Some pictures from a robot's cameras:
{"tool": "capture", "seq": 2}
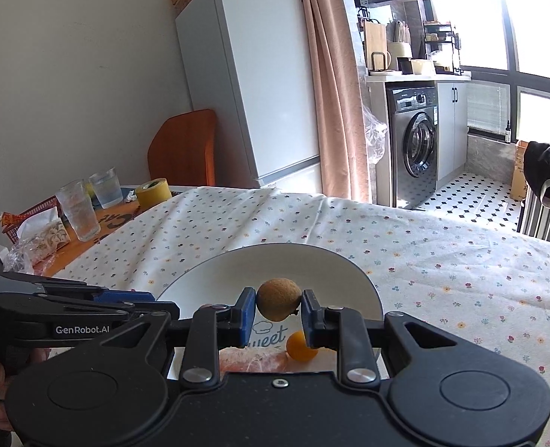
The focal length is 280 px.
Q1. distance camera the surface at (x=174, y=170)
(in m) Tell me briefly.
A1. 1.23 m or so.

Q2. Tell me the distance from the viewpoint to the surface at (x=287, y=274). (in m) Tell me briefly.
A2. Maybe 0.28 m.

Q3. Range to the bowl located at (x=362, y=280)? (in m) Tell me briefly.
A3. Its depth is about 0.23 m.

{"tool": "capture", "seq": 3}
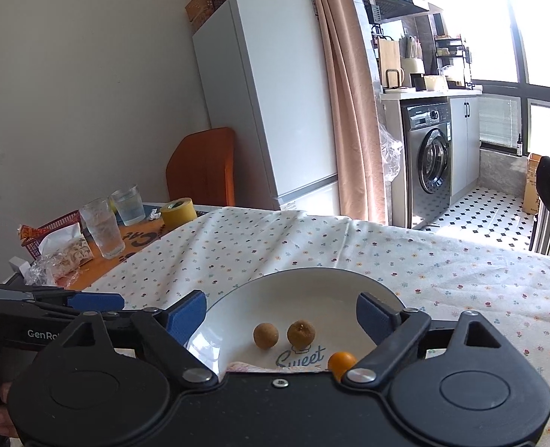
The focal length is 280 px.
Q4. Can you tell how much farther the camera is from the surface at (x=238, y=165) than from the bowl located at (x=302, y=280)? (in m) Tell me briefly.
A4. Looks like 0.93 m.

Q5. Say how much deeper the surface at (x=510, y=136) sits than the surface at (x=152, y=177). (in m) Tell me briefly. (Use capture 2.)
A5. Approximately 0.38 m.

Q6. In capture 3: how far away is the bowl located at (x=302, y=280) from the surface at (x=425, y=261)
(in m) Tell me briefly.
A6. About 0.18 m apart.

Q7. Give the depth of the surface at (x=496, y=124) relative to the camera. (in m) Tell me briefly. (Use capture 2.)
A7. Around 1.81 m.

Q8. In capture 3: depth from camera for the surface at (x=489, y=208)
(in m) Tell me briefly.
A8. 1.73 m from the camera.

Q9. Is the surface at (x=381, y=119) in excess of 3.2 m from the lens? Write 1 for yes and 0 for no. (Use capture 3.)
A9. 0

